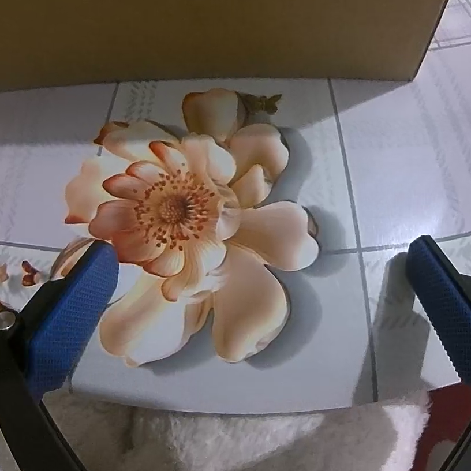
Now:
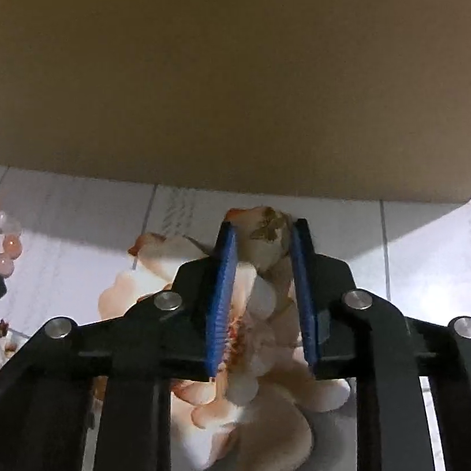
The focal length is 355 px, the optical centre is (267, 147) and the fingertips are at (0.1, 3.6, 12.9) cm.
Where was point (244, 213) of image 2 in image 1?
[200, 96]
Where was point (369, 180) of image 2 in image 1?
[315, 54]
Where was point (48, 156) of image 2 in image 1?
[13, 75]
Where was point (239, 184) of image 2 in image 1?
[195, 72]
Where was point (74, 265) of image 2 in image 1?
[40, 164]
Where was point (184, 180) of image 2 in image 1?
[144, 75]
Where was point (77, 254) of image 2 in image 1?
[43, 153]
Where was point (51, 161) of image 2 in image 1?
[16, 79]
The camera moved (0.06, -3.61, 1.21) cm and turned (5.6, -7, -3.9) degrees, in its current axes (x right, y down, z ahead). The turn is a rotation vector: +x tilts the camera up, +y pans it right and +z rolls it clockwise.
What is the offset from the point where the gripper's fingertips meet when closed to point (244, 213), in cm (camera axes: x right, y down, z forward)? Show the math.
In image 1: (200, 96)
Lens distortion: small
Corrected for the turn = (200, 96) rotated by (-5.6, 7, 3.9) degrees = (247, 129)
Disparity in y = 129 - 213 = -84 px
Pixels from centre = 129 - 147 = -18 px
Depth = (focal length × move down - pixels from centre × move ahead) / disparity = (355 × (-3.61) - (-18) × 1.21) / (-84) = (-1281.55 - (-21.78)) / (-84) = -1259.77 / (-84) = 15.0 cm
Right of the camera = (x - centre x) × depth / focal length = (244 - 267) × 15.0 / 355 = -1.0 cm
Down from the camera = (y - centre y) × depth / focal length = (213 - 147) × 15.0 / 355 = 2.8 cm
From the fingertips = (right, down, depth) - fingertips = (-1.0, 2.8, 15.0) - (0.1, 3.6, 12.9) = (-1.1, -0.8, 2.1) cm
Between the fingers? no
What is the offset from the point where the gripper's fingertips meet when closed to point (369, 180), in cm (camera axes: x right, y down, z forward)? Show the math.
In image 1: (315, 54)
Lens distortion: small
Corrected for the turn = (315, 54) rotated by (-5.6, 7, 3.9) degrees = (364, 93)
Disparity in y = 93 - 180 = -87 px
Pixels from centre = 93 - 147 = -54 px
Depth = (focal length × move down - pixels from centre × move ahead) / disparity = (355 × (-3.61) - (-54) × 1.21) / (-87) = (-1281.55 - (-65.34)) / (-87) = -1216.21 / (-87) = 14.0 cm
Right of the camera ≈ 4.1 cm
Down from the camera ≈ 1.4 cm
From the fingertips = (right, down, depth) - fingertips = (4.1, 1.4, 14.0) - (0.1, 3.6, 12.9) = (4.0, -2.2, 1.1) cm
Between the fingers? no
